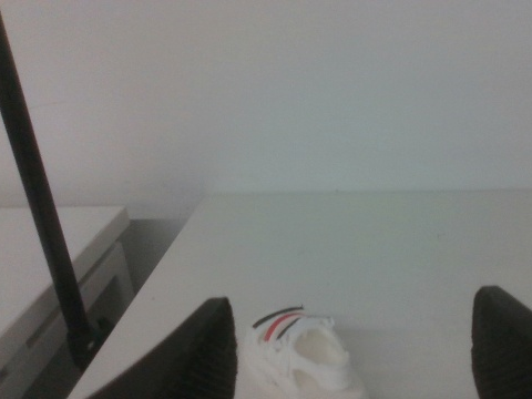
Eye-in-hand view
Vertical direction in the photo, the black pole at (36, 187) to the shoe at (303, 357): down.
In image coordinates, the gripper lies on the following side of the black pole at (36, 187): right.
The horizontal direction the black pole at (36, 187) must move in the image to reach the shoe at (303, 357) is right.
